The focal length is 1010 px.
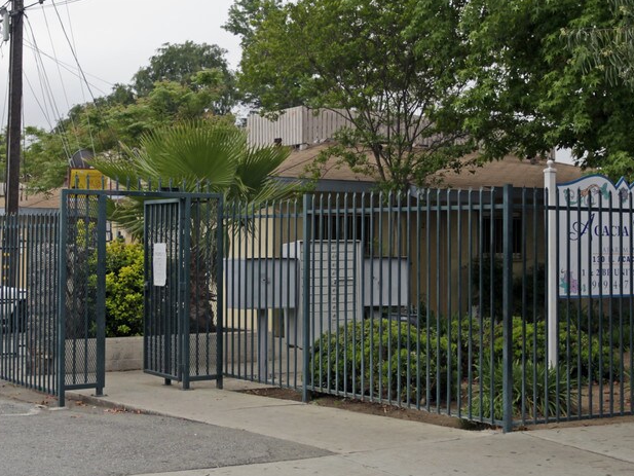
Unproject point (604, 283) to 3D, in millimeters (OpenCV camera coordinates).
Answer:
(2776, 436, 10080)

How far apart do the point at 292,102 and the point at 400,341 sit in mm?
25595

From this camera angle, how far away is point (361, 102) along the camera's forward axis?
21.3m

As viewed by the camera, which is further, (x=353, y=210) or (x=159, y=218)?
(x=159, y=218)

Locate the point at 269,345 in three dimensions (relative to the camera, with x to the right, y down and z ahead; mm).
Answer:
(-585, 1325, 12474)

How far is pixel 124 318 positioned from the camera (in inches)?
578

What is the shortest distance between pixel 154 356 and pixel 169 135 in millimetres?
3793

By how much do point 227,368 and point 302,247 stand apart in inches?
109

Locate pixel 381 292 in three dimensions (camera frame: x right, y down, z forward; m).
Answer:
(0.66, 0.56, 10.59)

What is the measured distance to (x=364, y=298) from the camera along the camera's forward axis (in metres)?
11.1

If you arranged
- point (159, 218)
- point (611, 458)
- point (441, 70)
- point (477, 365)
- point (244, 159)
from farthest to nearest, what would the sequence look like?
point (441, 70) > point (244, 159) > point (159, 218) > point (477, 365) > point (611, 458)

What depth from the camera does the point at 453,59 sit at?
1911 cm

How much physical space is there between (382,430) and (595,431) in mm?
1983

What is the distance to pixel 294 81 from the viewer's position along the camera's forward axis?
22.6 metres

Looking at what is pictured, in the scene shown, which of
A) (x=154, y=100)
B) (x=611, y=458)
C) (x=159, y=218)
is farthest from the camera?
(x=154, y=100)

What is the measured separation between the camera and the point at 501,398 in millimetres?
9665

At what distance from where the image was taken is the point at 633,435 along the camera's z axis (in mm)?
9585

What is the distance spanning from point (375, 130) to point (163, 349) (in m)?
10.6

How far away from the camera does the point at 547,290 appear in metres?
10.1

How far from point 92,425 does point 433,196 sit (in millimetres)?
3939

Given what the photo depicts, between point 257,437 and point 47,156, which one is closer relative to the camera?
point 257,437

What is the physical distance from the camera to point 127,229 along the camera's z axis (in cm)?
1544

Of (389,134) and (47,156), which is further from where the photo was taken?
(47,156)
